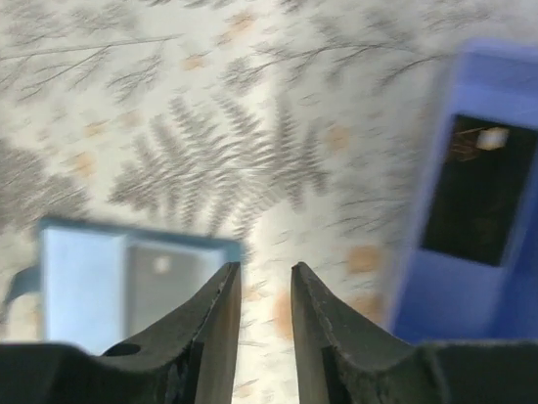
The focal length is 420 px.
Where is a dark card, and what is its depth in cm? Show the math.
Location: (478, 189)
Edge pixels: (462, 258), (500, 122)
Size in the image = √((500 - 462)² + (258 - 122)²) = 141 px
Real size ≈ 8.4 cm
Depth = focal length × real size / size in the image = 420 × 8.4 / 141 = 25.0 cm
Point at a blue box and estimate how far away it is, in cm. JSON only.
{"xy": [533, 194], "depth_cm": 24.8}
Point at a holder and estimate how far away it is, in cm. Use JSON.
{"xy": [132, 287], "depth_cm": 30.9}
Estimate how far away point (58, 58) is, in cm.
29.8
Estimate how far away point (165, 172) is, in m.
0.296
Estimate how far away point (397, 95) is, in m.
0.259
